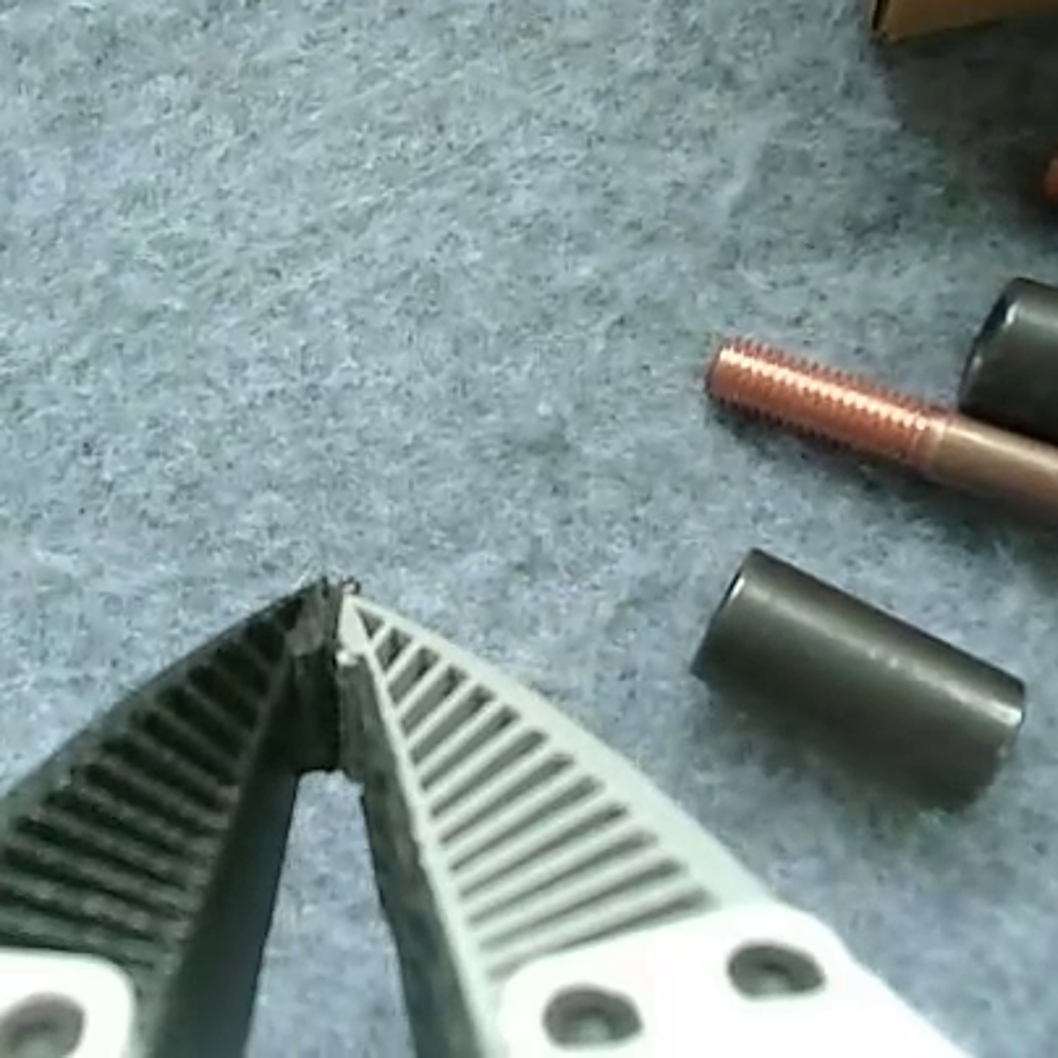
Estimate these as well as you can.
### width of the lone sleeve at 860,674? Reply in plain English.
Side to side, the width of the lone sleeve at 860,674 is about 15 mm.

### What's the depth of the lone sleeve at 860,674 in this frame? Reply in plain English.
The estimated depth of the lone sleeve at 860,674 from the camera is 137 mm.

